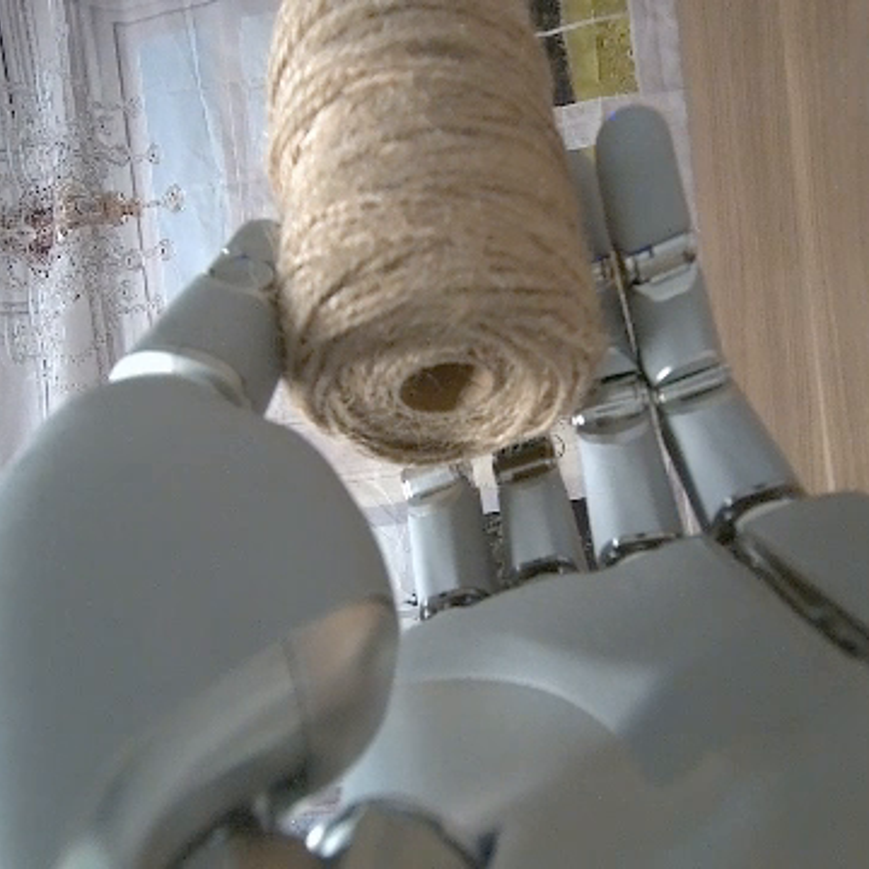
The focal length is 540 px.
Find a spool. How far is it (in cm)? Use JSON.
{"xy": [430, 230], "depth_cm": 8.2}
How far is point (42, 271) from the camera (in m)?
0.603
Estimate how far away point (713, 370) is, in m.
0.102
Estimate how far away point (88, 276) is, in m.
0.592
